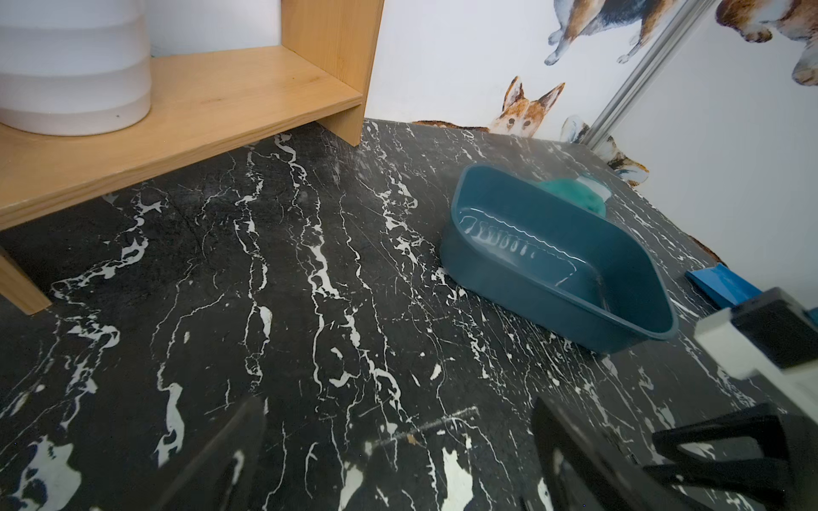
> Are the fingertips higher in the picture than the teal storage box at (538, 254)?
no
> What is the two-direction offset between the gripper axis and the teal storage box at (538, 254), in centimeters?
18.5 centimeters to the right and 9.1 centimeters down
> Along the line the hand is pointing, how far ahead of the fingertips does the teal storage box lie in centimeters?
27.5 centimeters
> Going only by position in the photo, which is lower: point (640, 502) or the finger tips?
point (640, 502)
